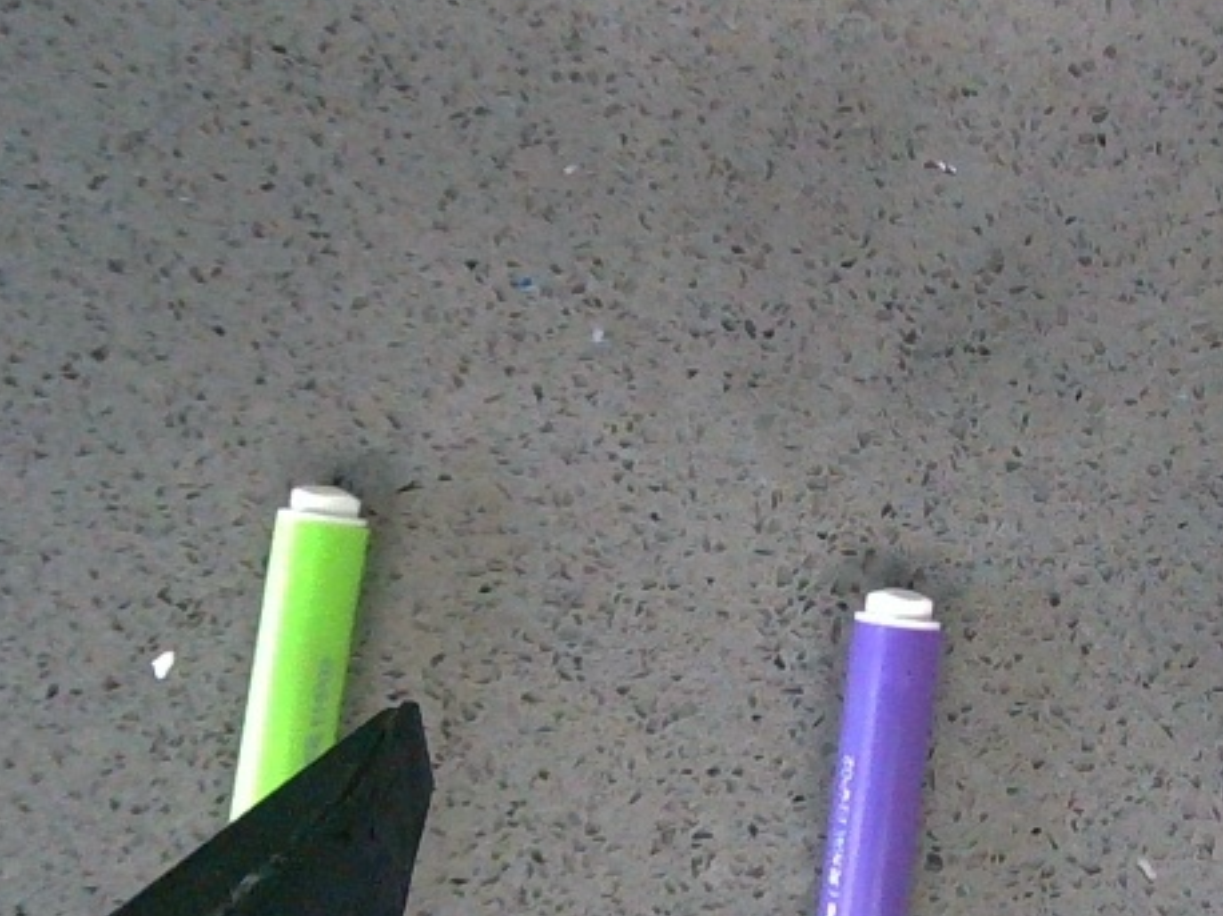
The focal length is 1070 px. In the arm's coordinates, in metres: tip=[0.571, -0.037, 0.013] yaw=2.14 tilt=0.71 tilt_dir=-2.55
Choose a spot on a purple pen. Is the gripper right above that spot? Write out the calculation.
Purple pen: pixel (866, 858)
Going straight down, the gripper lands at: (803, 742)
Gap right in the picture: about 0.011 m
Gap up in the picture: about -0.019 m
Picture right, in the arm's axes = (cos(yaw), sin(yaw)) = (cos(2.14), sin(2.14)) = (-0.539, 0.842)
Picture up, in the arm's axes = (-sin(yaw), cos(yaw)) = (-0.842, -0.539)
Move = gap right * picture right + gap up * picture up = 0.011 * (-0.539, 0.842) + (-0.019) * (-0.842, -0.539) = (0.010, 0.020) m
New position = tip + move = (0.571, -0.037) + (0.010, 0.020) = (0.581, -0.017) m
Distance to move = sqrt(0.010^2 + 0.020^2) = 0.022 m
Lined up (within 0.02 m)? 0.022 >= 0.02, so no
